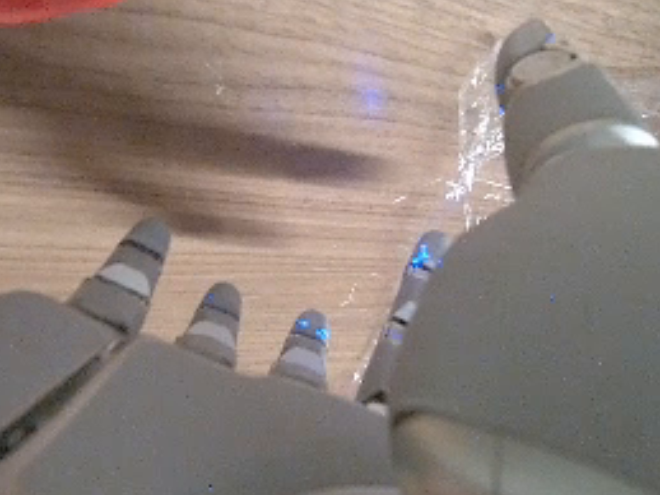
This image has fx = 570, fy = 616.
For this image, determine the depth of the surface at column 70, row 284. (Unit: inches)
That's 9.7in.

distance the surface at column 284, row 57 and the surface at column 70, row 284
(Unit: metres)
0.137m or so.

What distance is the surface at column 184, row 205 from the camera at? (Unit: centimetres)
22.1cm, roughly.

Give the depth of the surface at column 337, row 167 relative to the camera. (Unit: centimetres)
About 22.1cm from the camera.

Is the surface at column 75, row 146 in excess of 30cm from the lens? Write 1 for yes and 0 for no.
0

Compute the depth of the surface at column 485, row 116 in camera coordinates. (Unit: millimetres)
Maybe 213mm.

